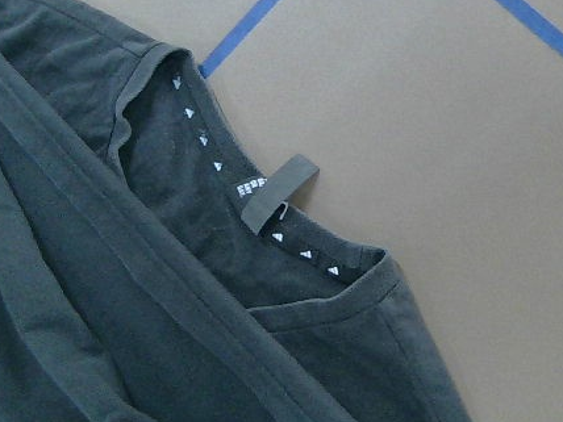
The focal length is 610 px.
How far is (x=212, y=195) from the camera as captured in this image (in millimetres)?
364

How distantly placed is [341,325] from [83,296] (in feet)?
0.55

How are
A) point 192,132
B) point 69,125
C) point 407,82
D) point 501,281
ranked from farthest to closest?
point 69,125
point 192,132
point 407,82
point 501,281

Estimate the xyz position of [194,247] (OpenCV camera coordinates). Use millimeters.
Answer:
(-52, 22, 369)

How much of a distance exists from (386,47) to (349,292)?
0.14 metres

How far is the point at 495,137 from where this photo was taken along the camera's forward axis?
325 mm

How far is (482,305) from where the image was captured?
0.32 meters

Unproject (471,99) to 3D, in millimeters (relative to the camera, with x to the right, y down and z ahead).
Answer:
(105, -62, 330)

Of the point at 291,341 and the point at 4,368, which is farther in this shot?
the point at 4,368

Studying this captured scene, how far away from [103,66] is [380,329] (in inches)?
9.16

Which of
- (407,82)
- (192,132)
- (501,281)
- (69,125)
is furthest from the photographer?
(69,125)

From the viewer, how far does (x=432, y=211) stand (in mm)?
333

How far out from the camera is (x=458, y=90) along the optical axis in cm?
33.3

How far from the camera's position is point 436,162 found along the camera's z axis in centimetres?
33.4

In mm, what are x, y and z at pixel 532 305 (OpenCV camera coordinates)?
(132, 50, 314)

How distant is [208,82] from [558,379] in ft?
0.86

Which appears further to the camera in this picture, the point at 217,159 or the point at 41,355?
the point at 41,355

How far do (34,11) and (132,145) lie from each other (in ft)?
0.40

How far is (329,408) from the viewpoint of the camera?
0.33 meters

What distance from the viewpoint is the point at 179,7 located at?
39.3 centimetres

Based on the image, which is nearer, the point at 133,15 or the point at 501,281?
the point at 501,281

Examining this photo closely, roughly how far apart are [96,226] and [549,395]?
0.28 metres

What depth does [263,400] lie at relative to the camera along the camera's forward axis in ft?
1.13
